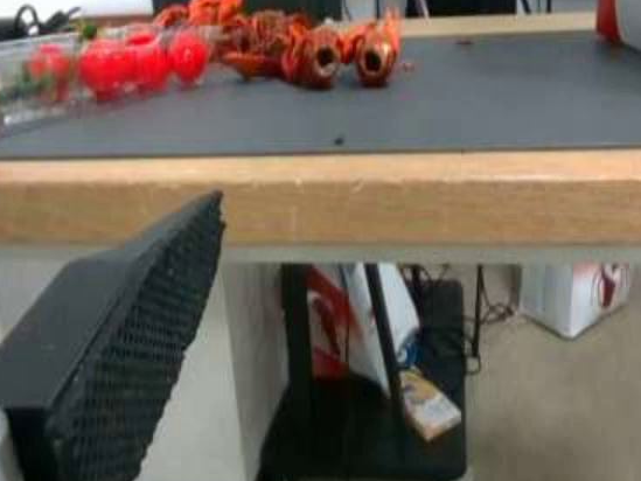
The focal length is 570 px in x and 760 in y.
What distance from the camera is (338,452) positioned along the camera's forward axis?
47.89 inches

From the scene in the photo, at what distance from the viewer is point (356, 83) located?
396mm

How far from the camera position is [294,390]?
130.6cm

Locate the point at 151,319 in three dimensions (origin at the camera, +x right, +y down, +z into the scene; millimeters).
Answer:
(-27, 9, 99)

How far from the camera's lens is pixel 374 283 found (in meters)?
1.16

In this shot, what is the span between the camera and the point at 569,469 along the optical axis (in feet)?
3.90

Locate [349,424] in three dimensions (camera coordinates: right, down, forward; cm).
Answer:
(6.9, 30.3, 127.4)

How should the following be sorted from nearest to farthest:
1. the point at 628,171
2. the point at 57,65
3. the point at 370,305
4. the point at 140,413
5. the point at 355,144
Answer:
1. the point at 140,413
2. the point at 628,171
3. the point at 355,144
4. the point at 57,65
5. the point at 370,305

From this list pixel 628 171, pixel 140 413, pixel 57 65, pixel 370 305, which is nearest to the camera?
pixel 140 413

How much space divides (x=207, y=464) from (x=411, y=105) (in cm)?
100.4

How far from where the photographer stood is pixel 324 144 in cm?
27.7

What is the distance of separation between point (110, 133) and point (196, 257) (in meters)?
0.23

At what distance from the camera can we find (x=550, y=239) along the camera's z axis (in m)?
0.22

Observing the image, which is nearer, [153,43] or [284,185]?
[284,185]

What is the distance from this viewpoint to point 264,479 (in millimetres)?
1245

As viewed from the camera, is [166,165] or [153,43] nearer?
[166,165]

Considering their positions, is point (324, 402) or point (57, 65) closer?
point (57, 65)

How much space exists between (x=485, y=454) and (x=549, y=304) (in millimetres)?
479

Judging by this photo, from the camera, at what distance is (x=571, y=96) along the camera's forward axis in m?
0.32

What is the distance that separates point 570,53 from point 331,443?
0.92m

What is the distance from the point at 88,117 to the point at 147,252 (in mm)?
292

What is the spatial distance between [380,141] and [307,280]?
102.9 centimetres

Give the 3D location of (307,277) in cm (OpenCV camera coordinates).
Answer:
(-2.3, 6.1, 129.1)
